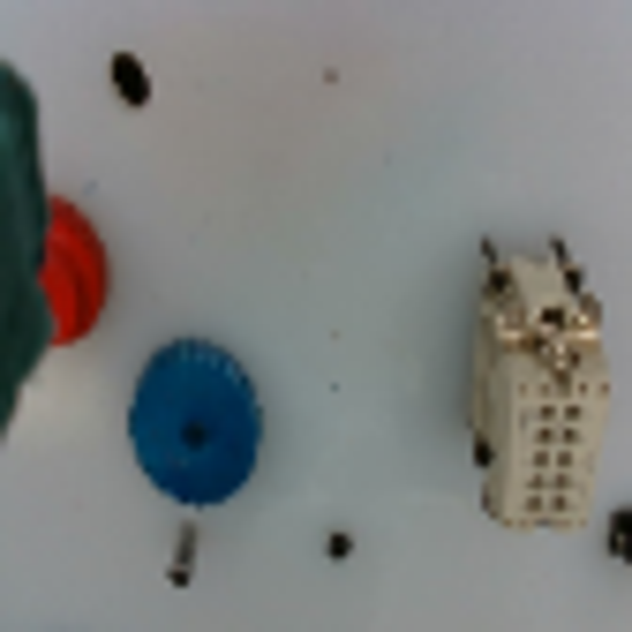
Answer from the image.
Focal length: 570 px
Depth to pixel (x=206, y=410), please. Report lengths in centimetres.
Close to 31.6 cm.
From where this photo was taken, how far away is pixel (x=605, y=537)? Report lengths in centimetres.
33.3 cm or so.
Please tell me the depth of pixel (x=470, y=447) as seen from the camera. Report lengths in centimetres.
Depth: 32.9 cm.
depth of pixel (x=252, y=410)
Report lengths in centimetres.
Roughly 31.8 cm.
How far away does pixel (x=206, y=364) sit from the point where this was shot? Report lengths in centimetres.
I'd estimate 31.1 cm.
